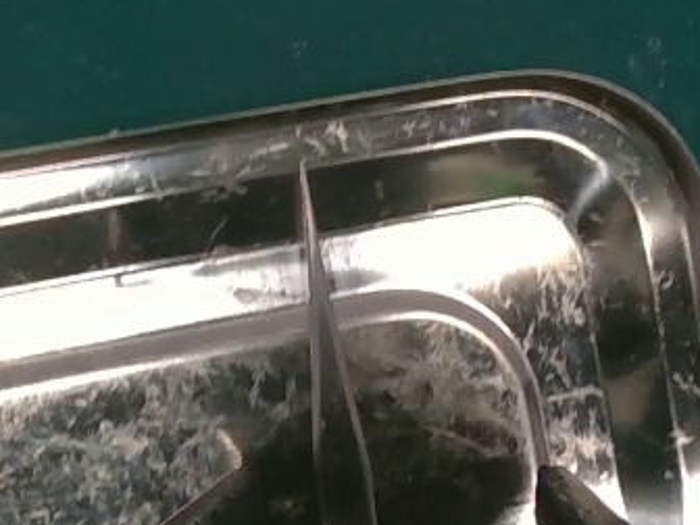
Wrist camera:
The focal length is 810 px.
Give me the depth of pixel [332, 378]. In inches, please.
6.2 inches
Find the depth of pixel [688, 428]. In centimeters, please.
15.7 centimeters
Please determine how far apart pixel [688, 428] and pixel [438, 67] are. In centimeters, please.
8.7 centimeters
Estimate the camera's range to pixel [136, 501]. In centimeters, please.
15.4 centimeters
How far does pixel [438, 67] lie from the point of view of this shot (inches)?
6.2 inches
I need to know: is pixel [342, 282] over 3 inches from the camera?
yes
